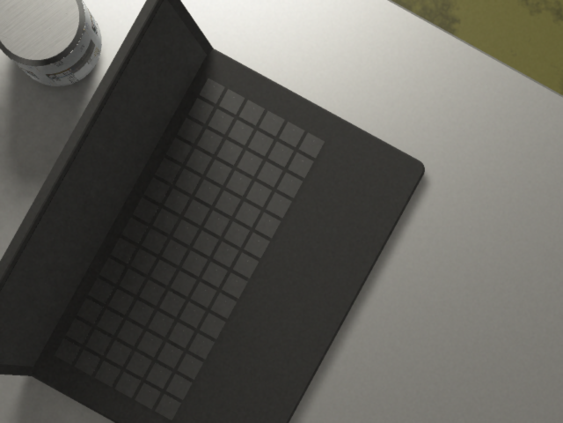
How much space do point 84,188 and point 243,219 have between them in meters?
0.169

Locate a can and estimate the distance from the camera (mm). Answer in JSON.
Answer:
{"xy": [50, 39], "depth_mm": 1092}

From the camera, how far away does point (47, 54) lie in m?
1.091

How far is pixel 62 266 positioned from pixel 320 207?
222 millimetres

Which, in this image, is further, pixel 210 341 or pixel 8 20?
pixel 210 341

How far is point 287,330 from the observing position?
3.854 ft

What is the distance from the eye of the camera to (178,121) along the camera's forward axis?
118.6 cm

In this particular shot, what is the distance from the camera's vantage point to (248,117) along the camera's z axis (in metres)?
1.185

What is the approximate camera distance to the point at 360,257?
1.179 m

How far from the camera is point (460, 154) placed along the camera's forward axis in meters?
1.196

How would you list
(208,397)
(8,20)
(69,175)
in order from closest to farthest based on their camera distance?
(69,175) → (8,20) → (208,397)

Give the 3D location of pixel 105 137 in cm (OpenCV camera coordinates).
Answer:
(-13.0, -5.5, 104.2)

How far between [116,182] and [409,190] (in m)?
0.244

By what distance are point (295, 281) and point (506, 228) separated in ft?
0.602

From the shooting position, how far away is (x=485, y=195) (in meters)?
1.194

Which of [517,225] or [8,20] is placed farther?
[517,225]

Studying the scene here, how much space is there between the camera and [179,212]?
3.872 feet

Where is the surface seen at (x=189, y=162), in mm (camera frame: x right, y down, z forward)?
(-77, -41, 1183)
